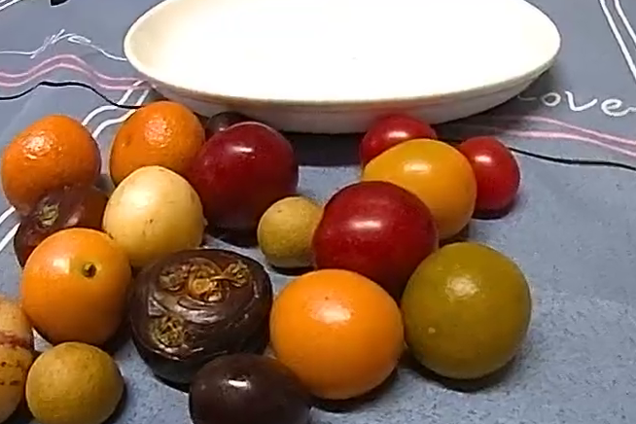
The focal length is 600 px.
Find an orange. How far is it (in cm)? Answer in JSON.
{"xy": [334, 321], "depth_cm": 15.5}
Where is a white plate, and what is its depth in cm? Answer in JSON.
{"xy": [323, 49], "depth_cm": 35.1}
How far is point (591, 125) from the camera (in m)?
0.29
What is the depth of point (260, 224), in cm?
20.3
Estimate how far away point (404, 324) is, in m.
0.17
